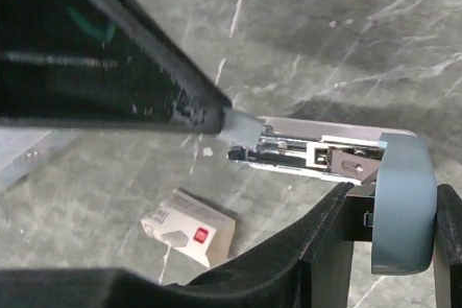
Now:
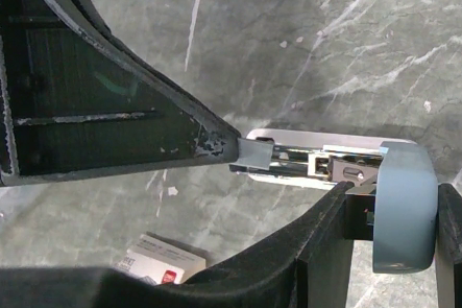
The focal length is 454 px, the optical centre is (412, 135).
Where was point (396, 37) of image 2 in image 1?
[446, 32]
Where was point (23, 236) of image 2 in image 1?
[56, 176]
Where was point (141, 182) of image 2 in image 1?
[177, 139]
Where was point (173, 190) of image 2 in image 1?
[208, 151]
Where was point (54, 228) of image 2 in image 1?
[87, 172]
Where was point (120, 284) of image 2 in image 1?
on the gripper
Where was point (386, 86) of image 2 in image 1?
[431, 78]
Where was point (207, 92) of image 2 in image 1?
[250, 61]
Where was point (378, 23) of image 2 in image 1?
[429, 16]
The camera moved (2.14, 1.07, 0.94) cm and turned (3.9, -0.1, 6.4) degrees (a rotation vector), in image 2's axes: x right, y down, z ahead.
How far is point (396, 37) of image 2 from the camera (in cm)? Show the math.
In image 1: (446, 32)
Lens distortion: small
With the camera's turn undone = (446, 32) rotated by (-3.9, 0.1, -6.4) degrees = (437, 61)
Parallax in x = 437 - 396 = 41 px
Pixels from centre = 437 - 412 = 25 px
Depth = (focal length * move right - pixels from centre * move ahead) / parallax = (454 * 2.14 - 25 * 0.94) / 41 = (971.56 - 23.5) / 41 = 948.06 / 41 = 23.1 cm
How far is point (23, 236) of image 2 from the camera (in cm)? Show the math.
In image 1: (56, 176)
Lens distortion: too large to triangulate
Depth by eye: about 33.9 cm
